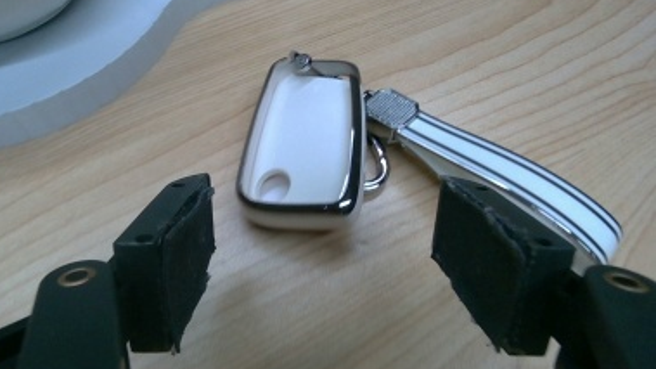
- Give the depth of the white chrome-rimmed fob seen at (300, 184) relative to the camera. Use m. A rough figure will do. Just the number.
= 0.12
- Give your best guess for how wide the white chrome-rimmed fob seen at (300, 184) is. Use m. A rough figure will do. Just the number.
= 0.05
